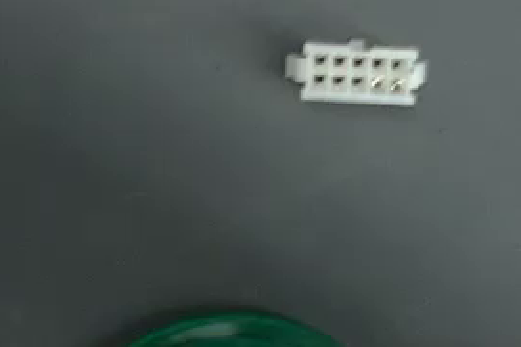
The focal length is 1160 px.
At its longest, the white terminal at (336,73) measures roughly 3.1 cm.
For the white terminal at (336,73), the width is 1.3 cm.
The range from the camera to the white terminal at (336,73) is 24.7 cm.
